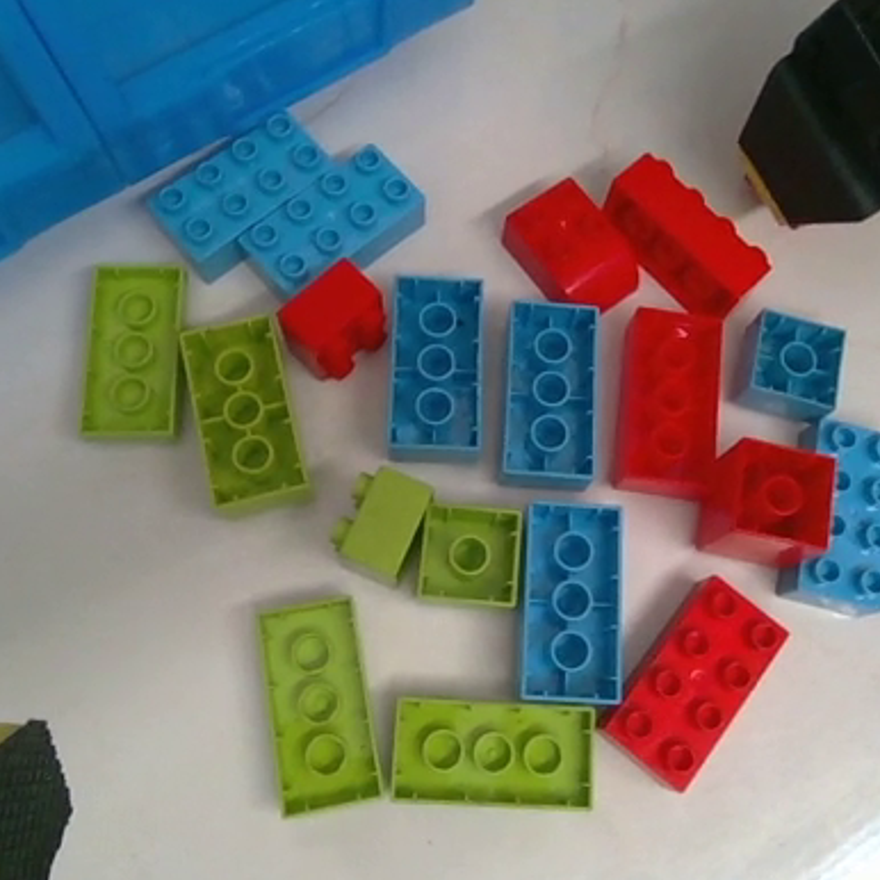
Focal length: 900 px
**Which side of the image would the lime green brick seen at (131, 384) move toward on its way to the small light-blue hard-plastic lego brick seen at (571, 543), the left or the right?**
right

**Reply with right or left: which side of the light blue brick seen at (851, 582) is the small light-blue hard-plastic lego brick seen at (571, 543) on in the image?**
left

**Is the small light-blue hard-plastic lego brick seen at (571, 543) down or up from the lime green brick seen at (131, 384), going by the image?**
down

**Does a forward translation of 100 mm leave the gripper's fingertips short of the point level with the lime green brick seen at (131, 384)?**
yes

